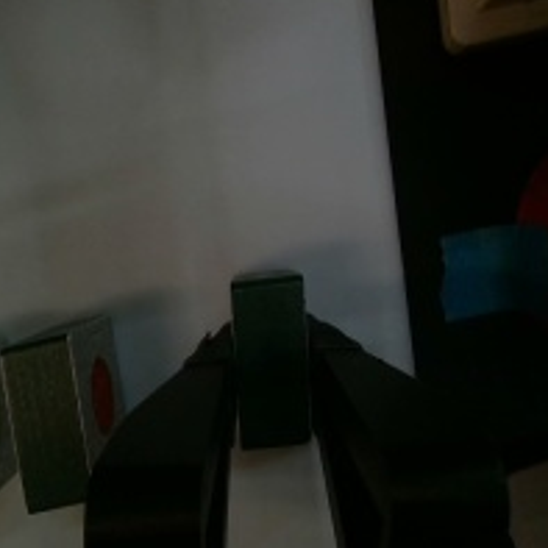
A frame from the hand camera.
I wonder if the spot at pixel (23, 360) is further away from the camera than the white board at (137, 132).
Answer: Nope
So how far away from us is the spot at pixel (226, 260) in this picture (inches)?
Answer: Close to 6.4 in.
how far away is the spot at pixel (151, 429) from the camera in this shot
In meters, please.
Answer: The spot at pixel (151, 429) sits about 0.082 m away.
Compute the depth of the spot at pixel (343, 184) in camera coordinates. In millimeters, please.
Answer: Maybe 161 mm.
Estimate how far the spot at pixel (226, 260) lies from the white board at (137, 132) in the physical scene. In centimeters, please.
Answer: I'd say 4.8 cm.
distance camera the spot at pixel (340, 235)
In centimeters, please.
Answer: Close to 16.2 cm.
